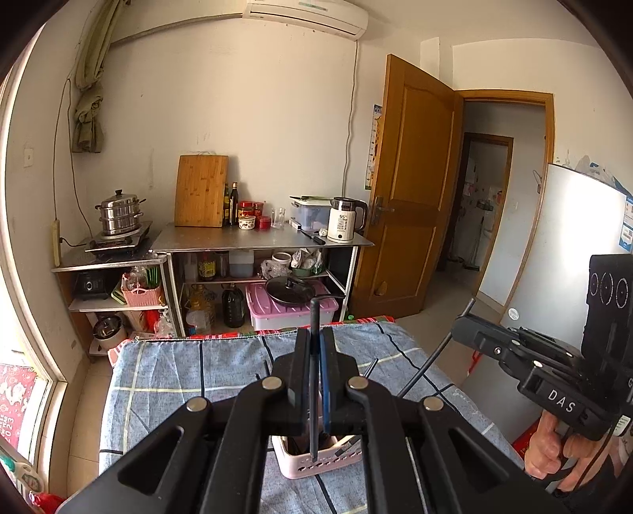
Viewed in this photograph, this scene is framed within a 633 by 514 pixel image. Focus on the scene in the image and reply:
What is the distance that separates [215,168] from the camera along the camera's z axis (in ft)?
4.141

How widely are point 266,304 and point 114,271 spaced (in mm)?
927

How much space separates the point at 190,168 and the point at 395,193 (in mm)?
1266

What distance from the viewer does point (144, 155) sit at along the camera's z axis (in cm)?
108.5

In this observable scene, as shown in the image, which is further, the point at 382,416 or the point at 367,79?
the point at 367,79

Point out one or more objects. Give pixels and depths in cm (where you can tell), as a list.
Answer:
- pink utensil basket (293, 463): 25.1 cm
- black chopstick (313, 312)
- wooden door (412, 190): 145.5 cm
- steamer pot (119, 214): 90.8 cm
- blue checked tablecloth (166, 376): 41.7 cm
- metal shelf (261, 239): 124.7 cm

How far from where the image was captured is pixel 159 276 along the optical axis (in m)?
1.058

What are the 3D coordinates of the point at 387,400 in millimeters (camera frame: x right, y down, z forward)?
(25, 42, 69)

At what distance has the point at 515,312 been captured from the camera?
777 mm

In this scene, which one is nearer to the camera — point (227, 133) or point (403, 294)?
point (227, 133)

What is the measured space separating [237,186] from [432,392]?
145.1cm

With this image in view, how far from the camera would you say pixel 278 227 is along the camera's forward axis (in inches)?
58.95

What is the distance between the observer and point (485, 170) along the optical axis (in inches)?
108.02

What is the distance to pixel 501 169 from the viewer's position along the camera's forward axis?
7.554 feet

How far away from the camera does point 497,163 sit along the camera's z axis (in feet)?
7.605

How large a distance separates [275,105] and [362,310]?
1.536 m

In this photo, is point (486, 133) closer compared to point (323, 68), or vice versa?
point (323, 68)

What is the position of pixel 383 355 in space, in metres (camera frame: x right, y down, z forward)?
(0.180, 0.212, 0.576)
